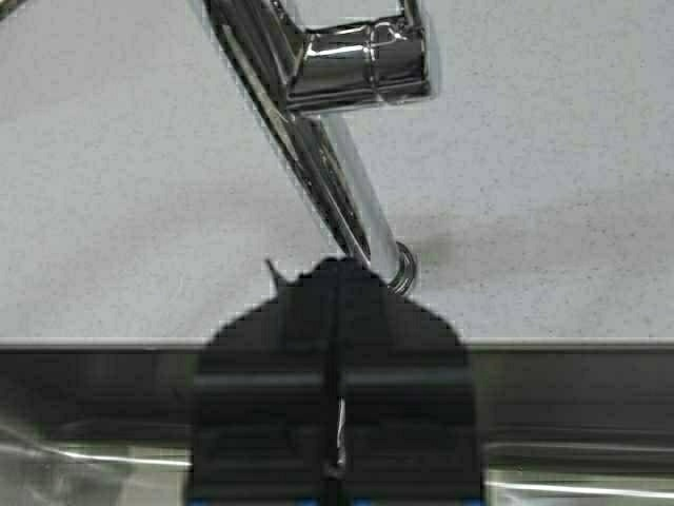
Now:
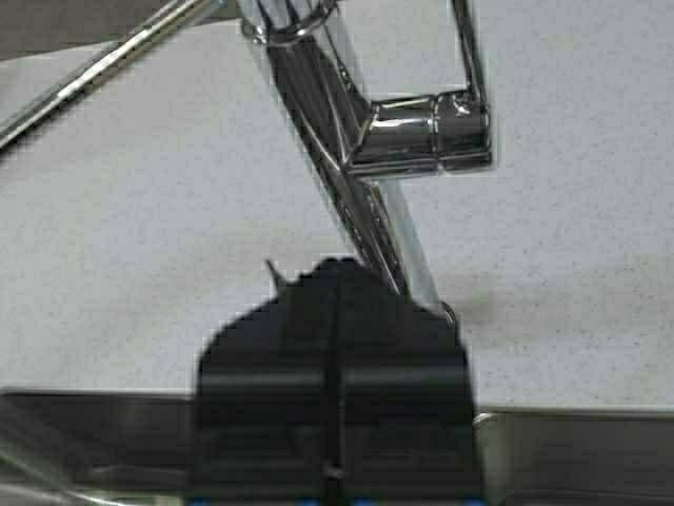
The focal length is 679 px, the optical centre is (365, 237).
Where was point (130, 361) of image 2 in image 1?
[89, 312]
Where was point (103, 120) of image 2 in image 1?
[56, 70]
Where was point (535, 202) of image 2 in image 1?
[493, 140]
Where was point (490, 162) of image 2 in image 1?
[429, 91]
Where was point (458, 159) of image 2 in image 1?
[398, 89]
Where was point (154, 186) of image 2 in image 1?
[110, 136]
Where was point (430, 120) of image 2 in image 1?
[366, 48]
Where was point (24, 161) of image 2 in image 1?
out of view
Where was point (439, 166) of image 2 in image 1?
[379, 97]
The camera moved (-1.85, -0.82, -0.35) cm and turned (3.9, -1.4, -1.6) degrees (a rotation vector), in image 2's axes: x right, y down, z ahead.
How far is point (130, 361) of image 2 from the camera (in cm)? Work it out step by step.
Match in image 1: (89, 312)
Lens distortion: small
With the camera's turn undone = (89, 312) rotated by (-3.9, 1.4, 1.6) degrees = (103, 351)
Shift in x = 103 - 130 = -27 px
Pixels from centre = 103 - 365 = -262 px
Depth = (focal length * move right - pixels from centre * move ahead) / shift = (679 * (-1.85) - (-262) * (-0.35)) / (-27) = (-1256.15 - 91.7) / (-27) = -1347.85 / (-27) = 49.9 cm
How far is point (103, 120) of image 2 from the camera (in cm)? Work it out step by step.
Match in image 1: (56, 70)
Lens distortion: small
With the camera's turn undone = (56, 70) rotated by (-3.9, 1.4, 1.6) degrees = (84, 112)
Shift in x = 84 - 103 = -19 px
Pixels from centre = 84 - 365 = -281 px
Depth = (focal length * move right - pixels from centre * move ahead) / shift = (679 * (-1.85) - (-281) * (-0.35)) / (-19) = (-1256.15 - 98.35) / (-19) = -1354.5 / (-19) = 71.3 cm
